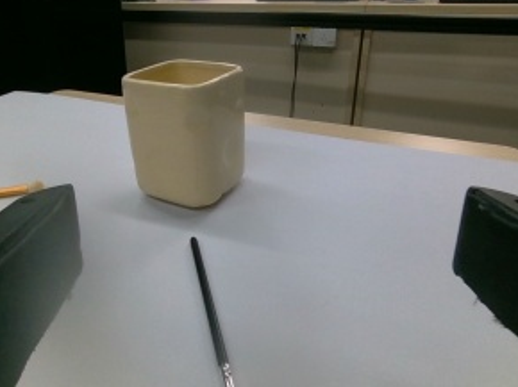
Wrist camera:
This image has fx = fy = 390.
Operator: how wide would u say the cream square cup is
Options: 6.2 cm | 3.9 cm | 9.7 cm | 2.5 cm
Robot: 9.7 cm
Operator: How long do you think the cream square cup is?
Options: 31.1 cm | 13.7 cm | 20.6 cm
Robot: 13.7 cm
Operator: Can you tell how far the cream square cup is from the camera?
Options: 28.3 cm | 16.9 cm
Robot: 28.3 cm
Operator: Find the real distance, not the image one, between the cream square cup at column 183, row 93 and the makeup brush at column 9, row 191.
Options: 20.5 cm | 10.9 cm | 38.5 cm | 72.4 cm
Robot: 20.5 cm
